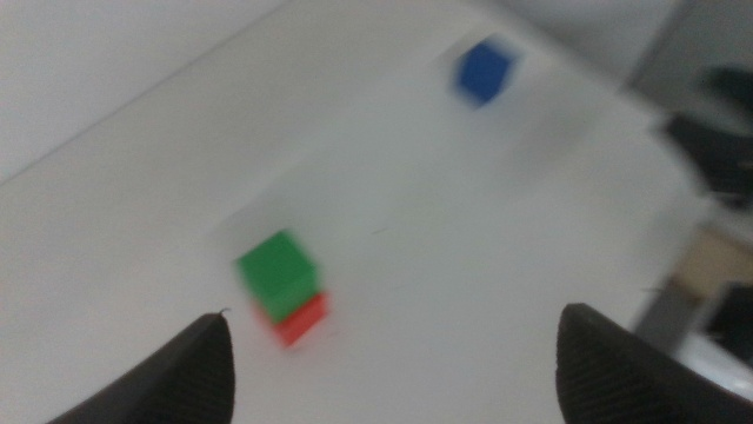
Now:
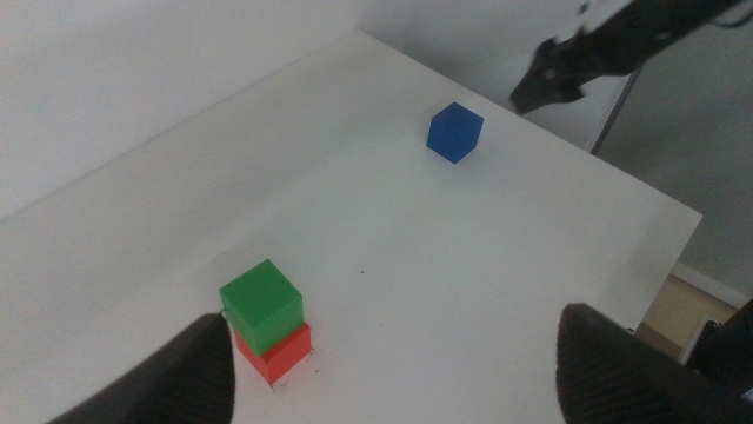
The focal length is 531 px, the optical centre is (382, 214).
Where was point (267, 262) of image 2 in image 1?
[282, 232]
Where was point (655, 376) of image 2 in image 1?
on the gripper
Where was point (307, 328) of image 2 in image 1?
[321, 296]
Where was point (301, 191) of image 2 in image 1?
[314, 144]
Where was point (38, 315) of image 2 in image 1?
[52, 277]
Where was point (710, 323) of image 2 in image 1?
[737, 285]
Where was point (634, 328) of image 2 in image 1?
[659, 290]
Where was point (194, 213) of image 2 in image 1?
[204, 169]
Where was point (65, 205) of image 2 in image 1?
[71, 161]
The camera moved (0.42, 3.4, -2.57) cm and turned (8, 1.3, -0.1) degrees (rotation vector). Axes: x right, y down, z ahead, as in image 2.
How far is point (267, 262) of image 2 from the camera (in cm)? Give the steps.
Match in image 1: (282, 232)
Lens distortion: small
Without the rotation = (282, 232) rotated by (-8, -1.3, 0.1) degrees = (268, 307)
Parallax in y = 307 - 262 = 45 px
Pixels from centre = 307 - 214 = 93 px
Depth = (focal length × move down - pixels from centre × move ahead) / parallax = (531 × 3.4 - 93 × (-2.57)) / 45 = (1805.4 - (-239.01)) / 45 = 2044.41 / 45 = 45.4 cm
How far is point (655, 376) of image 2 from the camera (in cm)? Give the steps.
Match in image 1: it moves with the camera, so can't triangulate
Depth ≈ 8.4 cm
